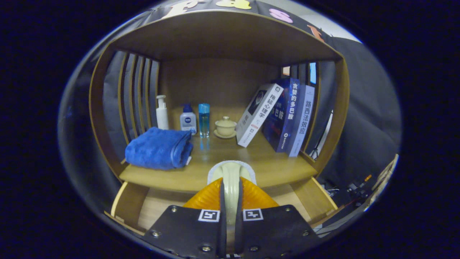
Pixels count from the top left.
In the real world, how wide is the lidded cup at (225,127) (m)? 0.070 meters
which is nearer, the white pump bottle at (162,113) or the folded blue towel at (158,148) the folded blue towel
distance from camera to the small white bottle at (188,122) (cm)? 41.9 centimeters
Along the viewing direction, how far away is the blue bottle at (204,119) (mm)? 411 millimeters
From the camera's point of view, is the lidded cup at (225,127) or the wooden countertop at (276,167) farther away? the lidded cup
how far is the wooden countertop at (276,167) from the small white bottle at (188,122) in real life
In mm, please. 349 millimeters
